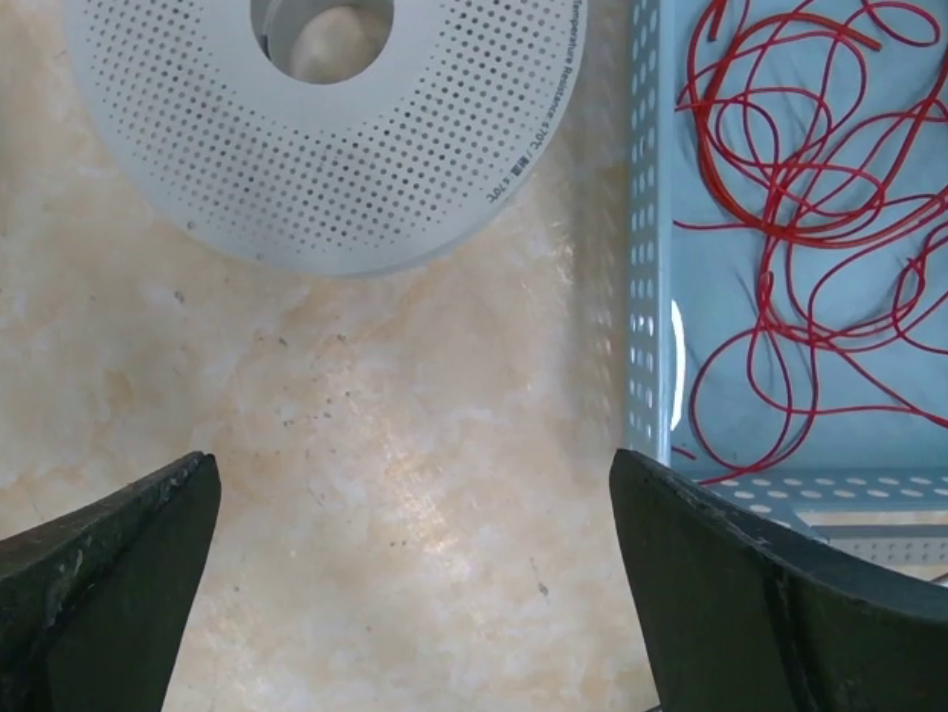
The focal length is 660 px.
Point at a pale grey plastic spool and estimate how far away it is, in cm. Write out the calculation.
Pixel: (328, 179)
Edges: (103, 138), (550, 138)
Span in the image = 550 - 103 = 447 px
Actual span ≈ 17.4 cm
Depth = focal length × actual span / span in the image = 660 × 17.4 / 447 = 25.7 cm
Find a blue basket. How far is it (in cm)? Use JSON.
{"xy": [877, 462], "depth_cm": 32.4}
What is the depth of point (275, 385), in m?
0.333
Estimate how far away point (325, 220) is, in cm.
25.7
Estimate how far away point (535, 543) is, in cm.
33.7
